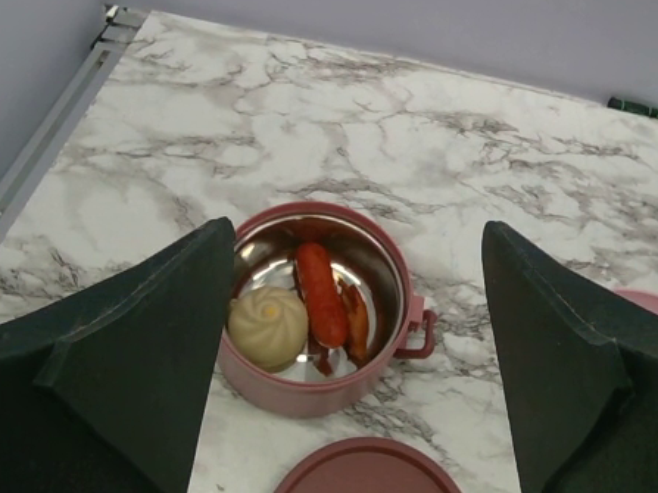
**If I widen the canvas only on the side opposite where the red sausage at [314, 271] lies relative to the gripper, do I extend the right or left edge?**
right

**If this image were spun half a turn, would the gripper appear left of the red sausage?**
yes

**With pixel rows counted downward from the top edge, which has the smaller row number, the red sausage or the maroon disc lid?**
the red sausage

